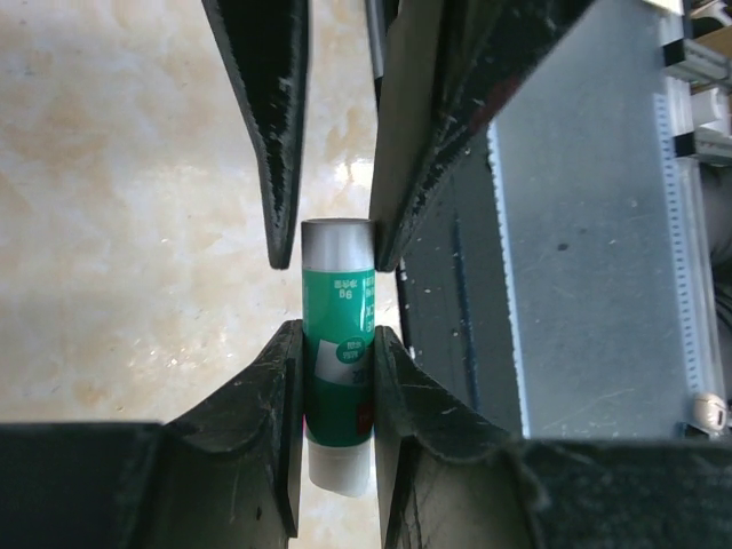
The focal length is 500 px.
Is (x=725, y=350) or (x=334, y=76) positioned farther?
(x=725, y=350)

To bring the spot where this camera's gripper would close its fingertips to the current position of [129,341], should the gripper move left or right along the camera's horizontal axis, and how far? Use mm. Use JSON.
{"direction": "left", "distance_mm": 113}

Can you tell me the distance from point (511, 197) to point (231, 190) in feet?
0.88

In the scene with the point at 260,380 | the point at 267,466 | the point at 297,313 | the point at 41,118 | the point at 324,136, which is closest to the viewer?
the point at 267,466

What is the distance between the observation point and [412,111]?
0.10 metres

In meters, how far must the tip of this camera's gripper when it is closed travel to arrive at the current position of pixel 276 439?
0.07

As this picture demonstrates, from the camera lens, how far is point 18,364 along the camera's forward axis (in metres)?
0.22

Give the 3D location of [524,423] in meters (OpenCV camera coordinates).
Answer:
(0.137, 0.130, 0.438)

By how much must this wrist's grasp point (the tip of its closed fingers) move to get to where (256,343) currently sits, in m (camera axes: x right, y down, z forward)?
(-0.057, 0.022, 0.144)

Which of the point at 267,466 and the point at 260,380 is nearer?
the point at 267,466

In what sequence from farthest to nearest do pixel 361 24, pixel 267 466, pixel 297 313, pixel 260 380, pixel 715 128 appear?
pixel 715 128, pixel 361 24, pixel 297 313, pixel 260 380, pixel 267 466

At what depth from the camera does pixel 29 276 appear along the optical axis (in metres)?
0.22

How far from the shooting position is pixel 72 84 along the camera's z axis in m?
0.24

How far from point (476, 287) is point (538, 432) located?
150 millimetres

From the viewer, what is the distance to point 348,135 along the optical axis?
349mm

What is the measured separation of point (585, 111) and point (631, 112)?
0.11 meters

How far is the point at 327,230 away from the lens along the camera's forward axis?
0.12m

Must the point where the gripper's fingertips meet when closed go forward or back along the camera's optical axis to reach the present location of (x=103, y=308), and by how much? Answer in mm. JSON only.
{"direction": "forward", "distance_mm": 92}

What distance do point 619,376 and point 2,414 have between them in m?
0.55

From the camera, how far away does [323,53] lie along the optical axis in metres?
0.34

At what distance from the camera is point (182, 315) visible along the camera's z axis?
266 mm

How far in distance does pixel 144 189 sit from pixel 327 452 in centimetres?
19.2

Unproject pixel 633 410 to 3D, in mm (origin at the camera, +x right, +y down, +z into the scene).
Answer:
(294, 150, 560)

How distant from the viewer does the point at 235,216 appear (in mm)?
290

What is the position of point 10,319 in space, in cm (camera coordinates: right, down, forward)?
(-16.3, 2.1, 21.6)

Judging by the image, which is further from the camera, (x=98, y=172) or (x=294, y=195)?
(x=98, y=172)

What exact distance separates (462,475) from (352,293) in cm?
8.0
